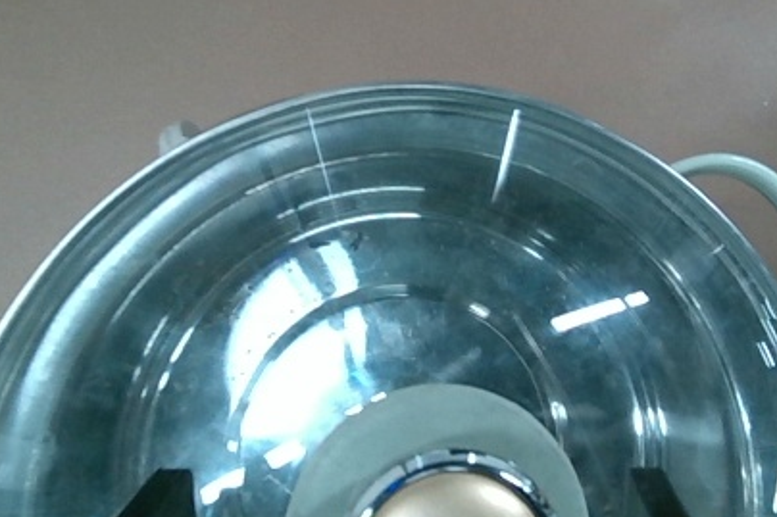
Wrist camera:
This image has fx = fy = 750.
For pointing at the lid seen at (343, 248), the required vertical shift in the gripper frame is up.
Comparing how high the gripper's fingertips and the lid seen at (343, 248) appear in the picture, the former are lower.
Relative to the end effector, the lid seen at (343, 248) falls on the left.
